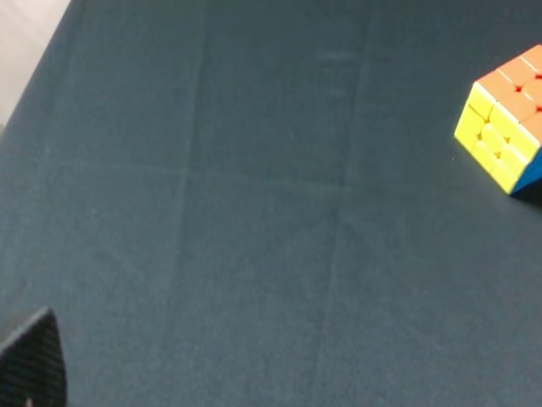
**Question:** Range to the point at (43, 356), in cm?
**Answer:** 11 centimeters.

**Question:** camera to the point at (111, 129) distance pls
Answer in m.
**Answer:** 0.44 meters.

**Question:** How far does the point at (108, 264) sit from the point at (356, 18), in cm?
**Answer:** 26 centimeters.

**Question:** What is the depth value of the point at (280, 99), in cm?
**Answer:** 45 centimeters.

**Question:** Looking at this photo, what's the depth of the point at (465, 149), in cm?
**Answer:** 42 centimeters.

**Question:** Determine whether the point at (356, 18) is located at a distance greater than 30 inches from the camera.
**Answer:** No.

